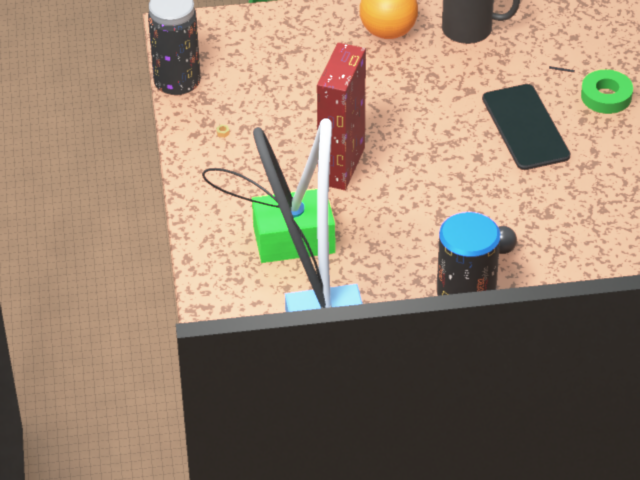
i need the depth for the can at (467,254)
~248 centimetres

Pick the farther one: point (309,388) or the jar at (174,46).
the jar at (174,46)

Point (138,56) is it farther from camera than point (248,225)? Return a boolean.
true

